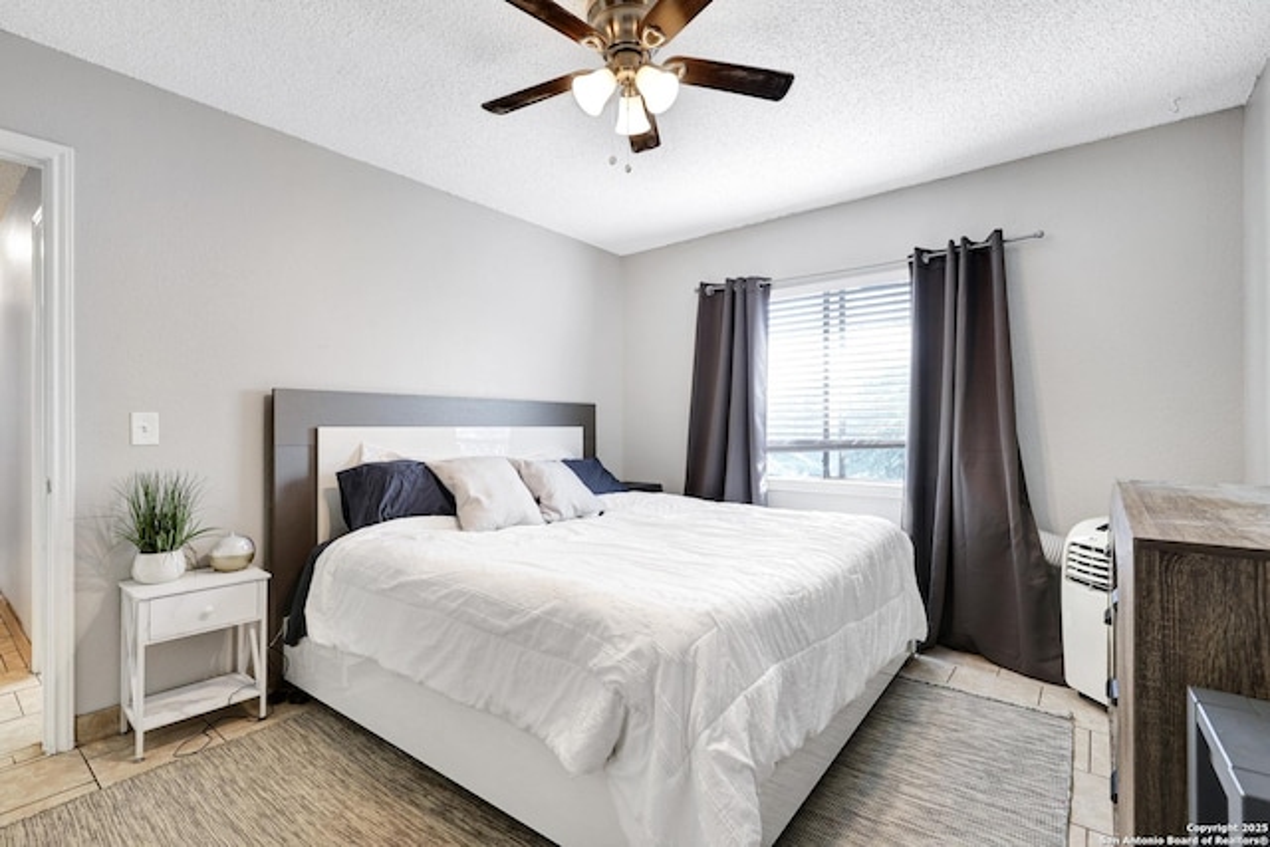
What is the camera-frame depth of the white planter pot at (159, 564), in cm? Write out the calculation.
Edge pixels: (130, 570), (187, 564)
Actual size parallel to the image plane ~ 21.0 cm
Apparent size = sqrt((187 - 130)**2 + (570 - 564)**2) = 57 px
Focal length ~ 580 px
Distance from the camera = focal length * actual size / apparent size = 580 * 21.0 / 57 = 213.7 cm
